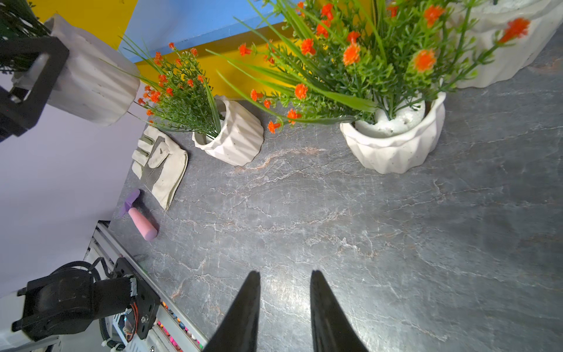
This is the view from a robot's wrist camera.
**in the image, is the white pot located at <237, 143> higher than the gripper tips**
Yep.

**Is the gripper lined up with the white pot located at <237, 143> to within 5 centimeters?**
Nope.

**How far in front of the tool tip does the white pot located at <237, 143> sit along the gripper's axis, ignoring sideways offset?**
Roughly 8.6 inches.

